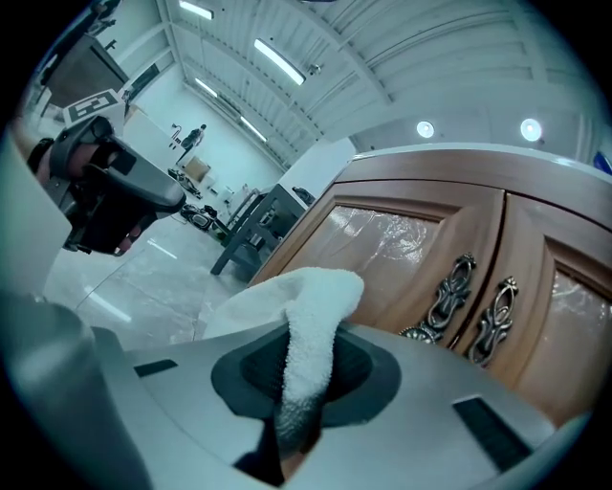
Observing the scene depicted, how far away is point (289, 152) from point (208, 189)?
11.661 ft

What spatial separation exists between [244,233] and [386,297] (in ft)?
3.18

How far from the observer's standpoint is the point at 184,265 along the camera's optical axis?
0.74 m

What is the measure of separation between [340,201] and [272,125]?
5.87 m

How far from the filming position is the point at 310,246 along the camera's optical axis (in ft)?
0.76

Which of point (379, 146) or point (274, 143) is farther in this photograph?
point (379, 146)

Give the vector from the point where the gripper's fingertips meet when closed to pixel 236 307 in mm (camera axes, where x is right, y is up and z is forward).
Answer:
(-63, -7, 17)

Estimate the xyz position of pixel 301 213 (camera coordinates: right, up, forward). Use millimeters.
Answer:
(-61, 233, 1064)

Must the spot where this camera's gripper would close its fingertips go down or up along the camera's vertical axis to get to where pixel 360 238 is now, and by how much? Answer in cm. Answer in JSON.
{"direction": "up", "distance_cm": 6.1}

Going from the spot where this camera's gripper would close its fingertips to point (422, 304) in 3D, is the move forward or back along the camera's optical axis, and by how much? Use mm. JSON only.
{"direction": "back", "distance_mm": 22}

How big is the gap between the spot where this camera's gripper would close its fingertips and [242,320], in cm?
5.8

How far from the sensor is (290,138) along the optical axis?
14.095 ft

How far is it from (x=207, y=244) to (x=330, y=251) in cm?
146.5

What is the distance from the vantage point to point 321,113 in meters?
2.54

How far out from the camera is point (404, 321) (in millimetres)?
88

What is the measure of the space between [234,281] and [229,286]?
0.381 feet

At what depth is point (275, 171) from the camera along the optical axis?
228.94 inches

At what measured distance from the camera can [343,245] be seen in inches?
7.20

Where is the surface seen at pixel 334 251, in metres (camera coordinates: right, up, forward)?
(0.032, -0.008, 0.188)

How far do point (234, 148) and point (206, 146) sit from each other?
1191 millimetres

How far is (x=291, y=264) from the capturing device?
0.778 feet

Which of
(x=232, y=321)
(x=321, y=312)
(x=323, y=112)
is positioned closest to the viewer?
(x=321, y=312)

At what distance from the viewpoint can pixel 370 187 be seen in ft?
0.67

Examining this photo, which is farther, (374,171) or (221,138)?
(221,138)

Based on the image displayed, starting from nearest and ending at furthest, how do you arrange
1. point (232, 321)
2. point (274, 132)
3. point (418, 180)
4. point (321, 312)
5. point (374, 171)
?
point (321, 312) → point (232, 321) → point (418, 180) → point (374, 171) → point (274, 132)

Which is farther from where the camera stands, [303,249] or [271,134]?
[271,134]

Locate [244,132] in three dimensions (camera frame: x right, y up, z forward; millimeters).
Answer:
(-2709, 4649, 4756)
